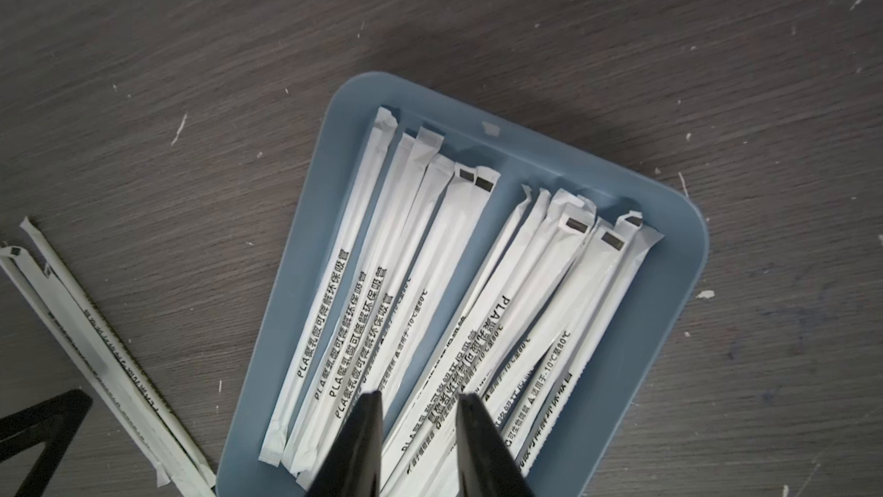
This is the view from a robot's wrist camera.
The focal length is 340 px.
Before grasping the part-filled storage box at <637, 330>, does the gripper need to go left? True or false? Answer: False.
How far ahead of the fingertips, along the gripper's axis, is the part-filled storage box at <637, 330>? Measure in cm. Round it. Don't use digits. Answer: Seven centimetres.
